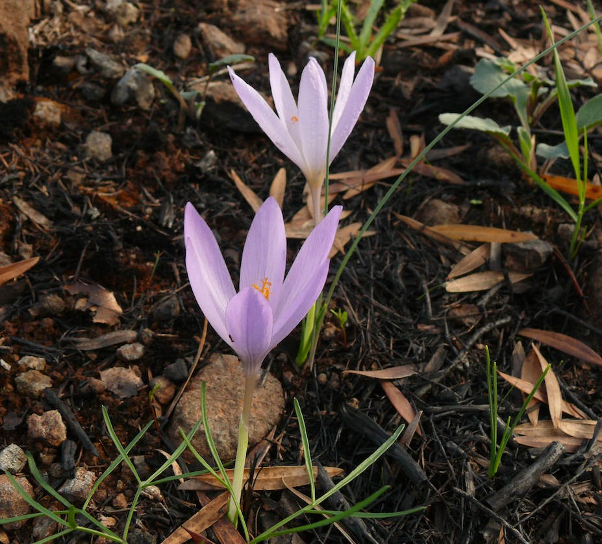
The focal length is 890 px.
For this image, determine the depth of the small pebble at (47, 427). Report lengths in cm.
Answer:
Approx. 30.0 centimetres
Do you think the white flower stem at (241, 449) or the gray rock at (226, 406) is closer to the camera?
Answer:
The white flower stem
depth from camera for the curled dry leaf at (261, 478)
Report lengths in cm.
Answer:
Approx. 29.8 centimetres
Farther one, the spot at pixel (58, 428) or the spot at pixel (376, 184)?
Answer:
The spot at pixel (376, 184)
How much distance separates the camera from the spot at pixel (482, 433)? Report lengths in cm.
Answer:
Approx. 31.5 centimetres
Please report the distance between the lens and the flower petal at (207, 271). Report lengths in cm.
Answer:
Approx. 27.4 centimetres
